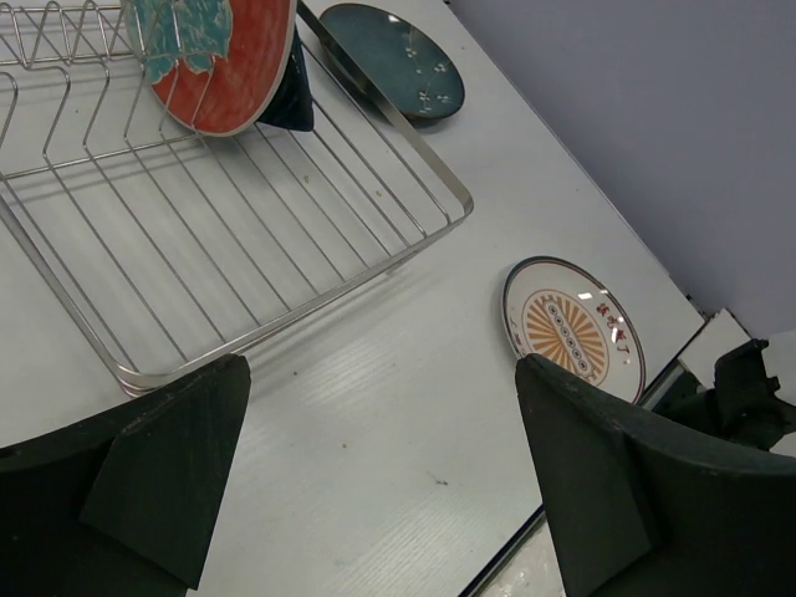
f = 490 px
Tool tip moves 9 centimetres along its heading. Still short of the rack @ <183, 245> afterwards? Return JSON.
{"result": true}
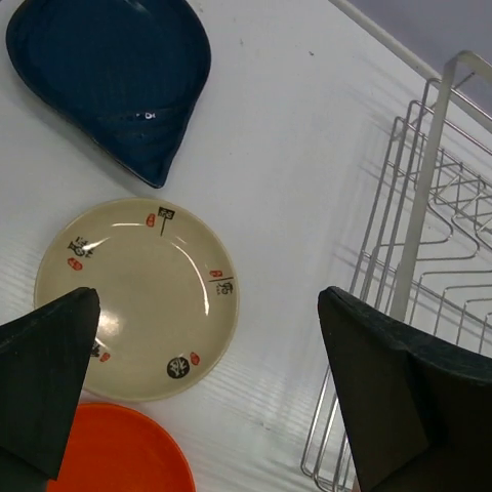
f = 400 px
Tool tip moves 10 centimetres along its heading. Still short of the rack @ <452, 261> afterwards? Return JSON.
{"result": true}
